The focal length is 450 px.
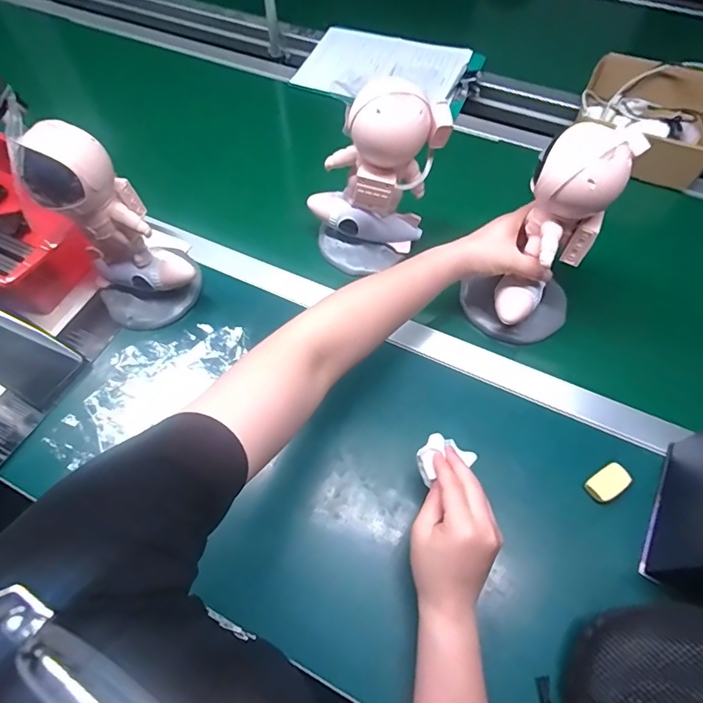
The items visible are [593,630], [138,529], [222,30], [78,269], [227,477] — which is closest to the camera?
[138,529]

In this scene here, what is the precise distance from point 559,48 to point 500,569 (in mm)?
1271

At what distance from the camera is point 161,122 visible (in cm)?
109.7

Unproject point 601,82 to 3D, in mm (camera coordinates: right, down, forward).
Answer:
(402, -433, 743)

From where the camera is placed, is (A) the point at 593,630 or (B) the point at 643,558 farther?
(B) the point at 643,558

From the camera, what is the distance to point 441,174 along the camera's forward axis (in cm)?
79.1

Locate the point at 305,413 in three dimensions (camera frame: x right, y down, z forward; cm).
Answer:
(-4.0, 5.3, 38.5)

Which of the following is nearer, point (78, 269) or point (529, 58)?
point (78, 269)

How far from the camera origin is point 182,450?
0.285 meters

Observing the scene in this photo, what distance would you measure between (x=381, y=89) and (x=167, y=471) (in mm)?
410

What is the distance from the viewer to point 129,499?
0.860ft

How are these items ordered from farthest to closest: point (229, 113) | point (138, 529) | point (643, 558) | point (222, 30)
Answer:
point (229, 113)
point (222, 30)
point (643, 558)
point (138, 529)

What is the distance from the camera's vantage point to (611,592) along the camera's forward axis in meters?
0.421

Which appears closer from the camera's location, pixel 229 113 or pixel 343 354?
pixel 343 354

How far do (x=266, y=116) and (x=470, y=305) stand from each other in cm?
81.4

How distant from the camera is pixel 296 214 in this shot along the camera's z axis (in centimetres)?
126.0

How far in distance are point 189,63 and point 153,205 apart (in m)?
0.352

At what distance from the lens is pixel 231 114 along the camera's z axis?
1.125 m

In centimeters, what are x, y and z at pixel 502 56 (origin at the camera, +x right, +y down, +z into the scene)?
(39.1, -76.6, 118.8)

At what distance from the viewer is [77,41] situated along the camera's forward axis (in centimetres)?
97.3

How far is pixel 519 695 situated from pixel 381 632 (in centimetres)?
12.5

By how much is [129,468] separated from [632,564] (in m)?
0.459

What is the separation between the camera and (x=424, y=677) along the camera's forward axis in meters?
0.360
